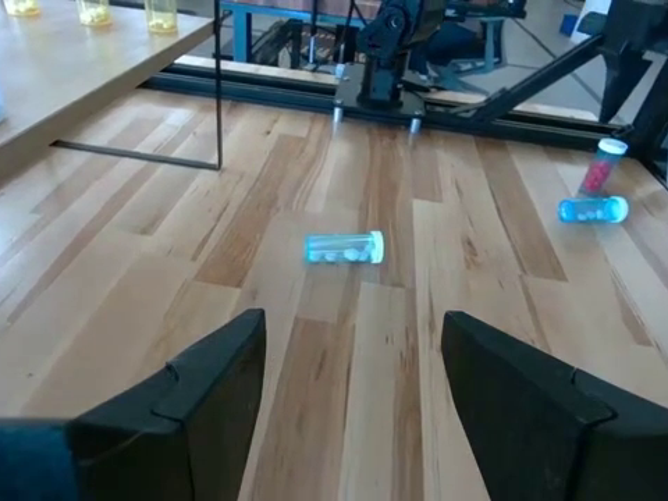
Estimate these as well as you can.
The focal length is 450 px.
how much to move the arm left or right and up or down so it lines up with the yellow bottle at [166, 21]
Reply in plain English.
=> 13.1 centimetres left and 10.6 centimetres up, then it's aligned.
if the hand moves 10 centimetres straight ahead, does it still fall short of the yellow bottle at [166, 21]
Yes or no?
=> yes
